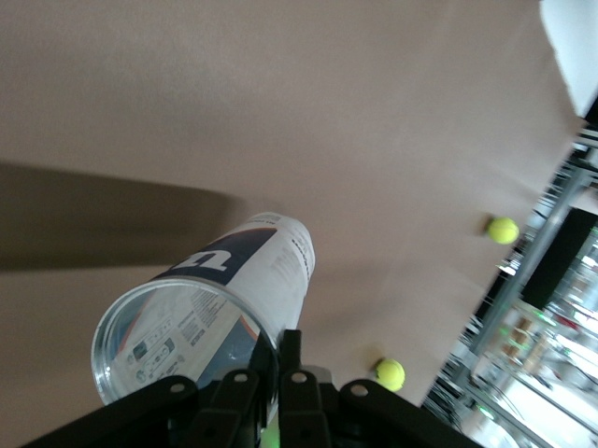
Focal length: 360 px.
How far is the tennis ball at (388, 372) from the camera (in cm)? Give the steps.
True span ~ 7.0 cm
Endpoints: (377, 365), (403, 382)
Span in pixels = sqrt((403 - 377)**2 + (382 - 365)**2) = 31 px
Depth = focal length * true span / span in pixels = 360 * 7.0 / 31 = 81.3 cm
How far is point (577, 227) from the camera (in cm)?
157.4
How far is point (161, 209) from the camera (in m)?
0.30
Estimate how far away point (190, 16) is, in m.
0.25
